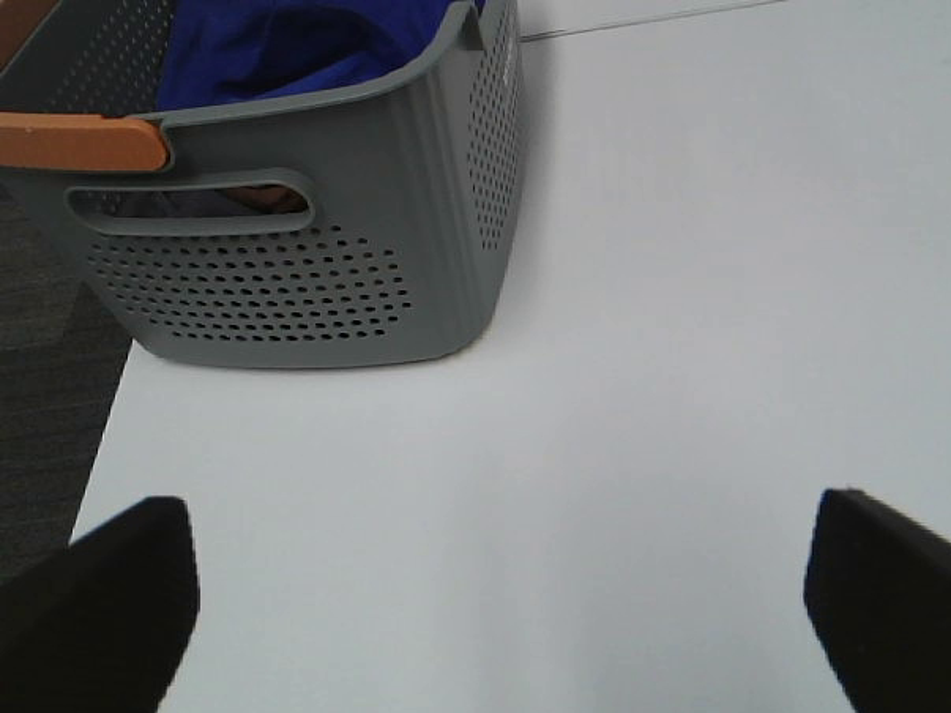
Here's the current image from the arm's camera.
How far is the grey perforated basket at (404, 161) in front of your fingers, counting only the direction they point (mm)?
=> Estimated 254 mm.
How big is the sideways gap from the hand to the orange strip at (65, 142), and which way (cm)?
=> Just about 18.1 cm to the left.
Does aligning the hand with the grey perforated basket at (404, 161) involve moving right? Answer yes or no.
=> no
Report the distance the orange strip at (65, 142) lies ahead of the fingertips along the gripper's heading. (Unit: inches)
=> 9.5 in.
